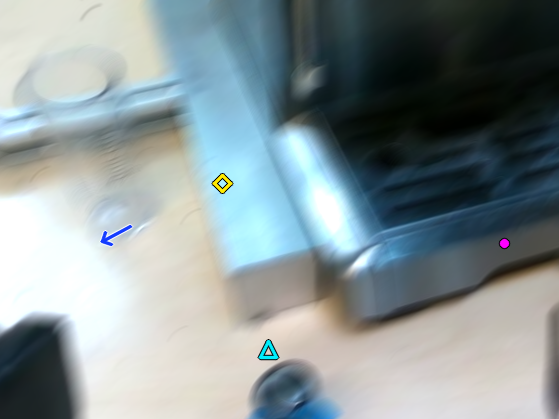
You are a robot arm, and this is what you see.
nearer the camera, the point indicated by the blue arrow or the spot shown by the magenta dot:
the spot shown by the magenta dot
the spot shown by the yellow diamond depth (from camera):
39 cm
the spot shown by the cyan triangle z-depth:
37 cm
